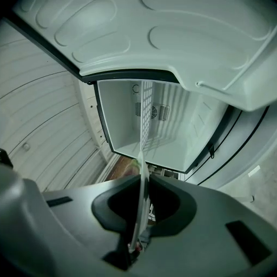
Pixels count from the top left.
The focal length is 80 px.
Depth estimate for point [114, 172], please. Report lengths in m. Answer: approx. 3.151 m
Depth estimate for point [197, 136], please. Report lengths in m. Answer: approx. 0.309 m
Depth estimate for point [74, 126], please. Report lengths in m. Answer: approx. 1.749 m
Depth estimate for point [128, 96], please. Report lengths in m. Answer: approx. 0.421 m
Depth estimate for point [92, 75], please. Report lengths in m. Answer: approx. 0.173 m
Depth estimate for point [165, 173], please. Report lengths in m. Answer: approx. 2.776 m
